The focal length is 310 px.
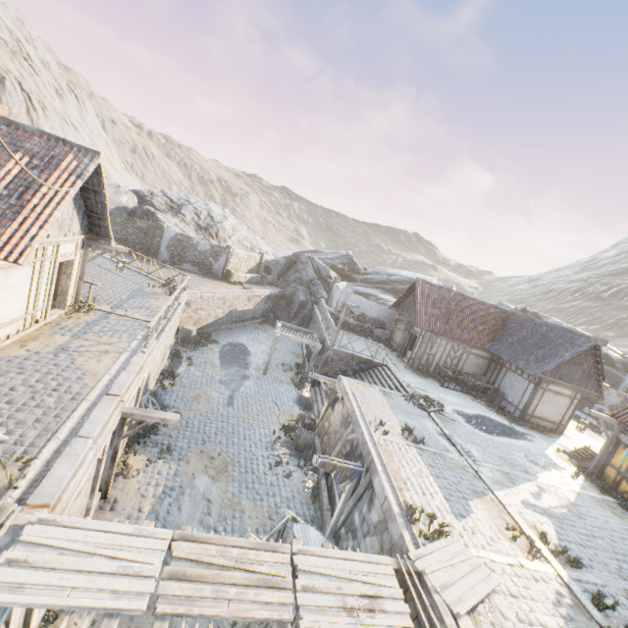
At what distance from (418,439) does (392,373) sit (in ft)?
24.7

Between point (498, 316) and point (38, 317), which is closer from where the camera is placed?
point (38, 317)

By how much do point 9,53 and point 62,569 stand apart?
72856 millimetres

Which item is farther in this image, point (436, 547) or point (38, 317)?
point (38, 317)

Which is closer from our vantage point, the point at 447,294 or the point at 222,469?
the point at 222,469

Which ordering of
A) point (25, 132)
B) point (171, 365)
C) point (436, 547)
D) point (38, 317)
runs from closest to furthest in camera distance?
point (436, 547) → point (25, 132) → point (38, 317) → point (171, 365)

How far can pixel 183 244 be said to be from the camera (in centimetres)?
2777

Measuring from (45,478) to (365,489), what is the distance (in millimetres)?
8024

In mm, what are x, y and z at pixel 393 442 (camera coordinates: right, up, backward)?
(2885, -4620, -11328)

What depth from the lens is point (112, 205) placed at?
28.2 meters

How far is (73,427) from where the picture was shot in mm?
7039

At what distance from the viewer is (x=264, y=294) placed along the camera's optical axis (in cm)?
3097

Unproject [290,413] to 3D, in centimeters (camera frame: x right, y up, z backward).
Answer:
(-127, -548, -1727)

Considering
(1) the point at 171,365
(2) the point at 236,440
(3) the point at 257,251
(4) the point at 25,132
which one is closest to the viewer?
(4) the point at 25,132

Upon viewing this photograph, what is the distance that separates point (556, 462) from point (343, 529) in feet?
37.6

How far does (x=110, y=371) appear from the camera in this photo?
9.43 meters

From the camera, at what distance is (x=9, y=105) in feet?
132

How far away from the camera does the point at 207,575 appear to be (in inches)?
191

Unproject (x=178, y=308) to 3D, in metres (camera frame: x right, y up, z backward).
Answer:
(-7.49, 0.30, -17.30)

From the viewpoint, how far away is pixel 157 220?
29.1 meters

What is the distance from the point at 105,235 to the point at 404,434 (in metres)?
14.1

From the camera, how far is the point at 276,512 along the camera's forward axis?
10.8 metres

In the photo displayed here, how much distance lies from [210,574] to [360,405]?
8971 millimetres
